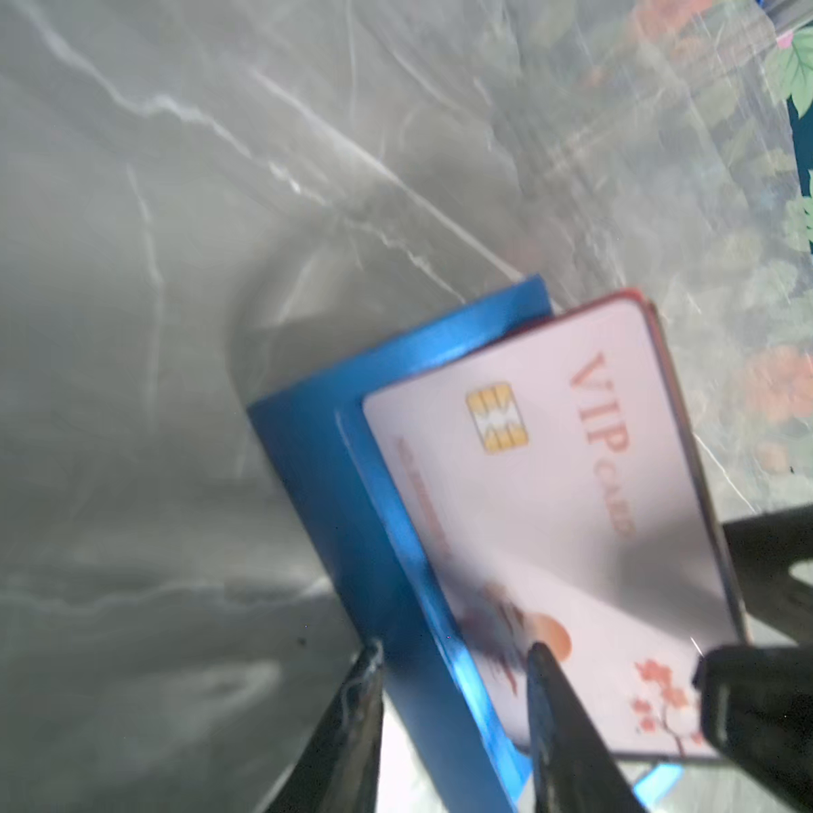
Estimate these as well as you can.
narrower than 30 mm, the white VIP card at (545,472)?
Nope.
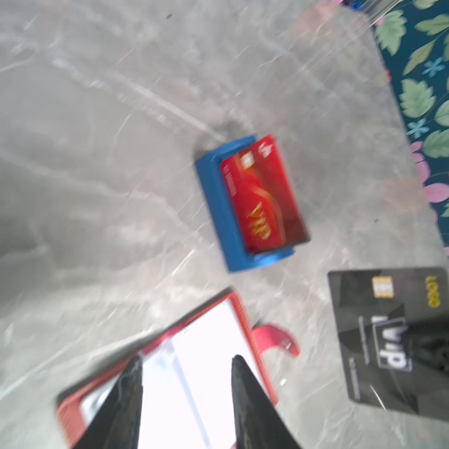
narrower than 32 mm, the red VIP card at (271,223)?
Nope.
